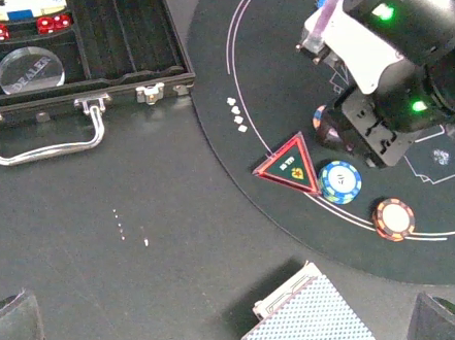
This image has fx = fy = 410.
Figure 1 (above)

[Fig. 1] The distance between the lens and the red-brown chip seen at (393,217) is 15.6 in.
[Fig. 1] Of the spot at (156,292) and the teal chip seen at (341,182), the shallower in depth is the spot at (156,292).
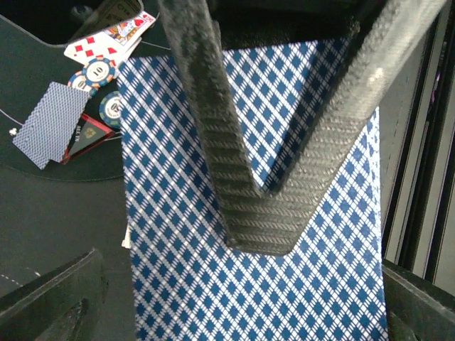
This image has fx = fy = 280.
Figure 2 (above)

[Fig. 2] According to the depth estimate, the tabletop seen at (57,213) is 12.0 in from the camera.
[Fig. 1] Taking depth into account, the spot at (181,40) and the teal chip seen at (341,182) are 8.4 in apart.
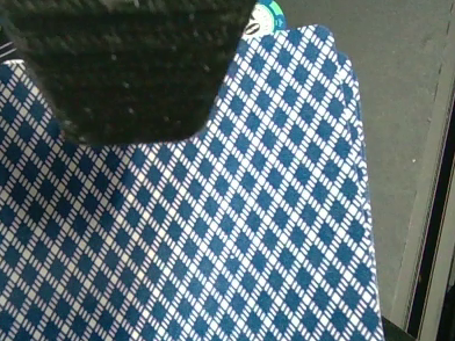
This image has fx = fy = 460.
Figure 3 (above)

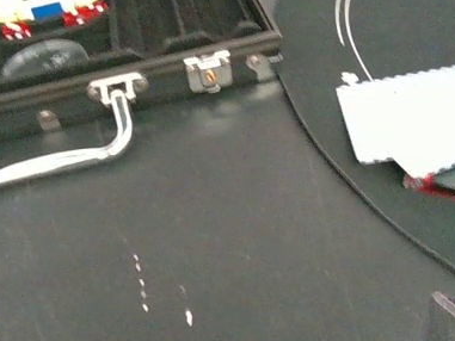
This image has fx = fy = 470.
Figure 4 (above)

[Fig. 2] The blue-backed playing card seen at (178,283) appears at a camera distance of 2.9 in.
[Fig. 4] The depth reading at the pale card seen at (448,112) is 9.7 in.
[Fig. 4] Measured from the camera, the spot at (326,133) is 10.2 in away.
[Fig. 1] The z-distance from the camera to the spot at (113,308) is 13.0 in.
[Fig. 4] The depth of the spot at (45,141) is 11.1 in.
